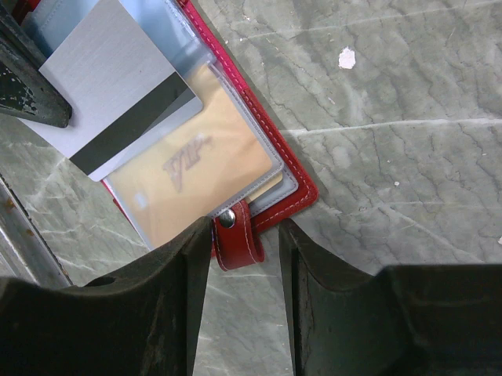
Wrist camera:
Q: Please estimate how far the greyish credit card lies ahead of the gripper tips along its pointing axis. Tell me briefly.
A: Around 3.6 centimeters forward.
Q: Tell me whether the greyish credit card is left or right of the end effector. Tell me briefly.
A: It's left for the greyish credit card.
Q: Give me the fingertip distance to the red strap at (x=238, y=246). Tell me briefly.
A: The gap is 1.4 centimeters.
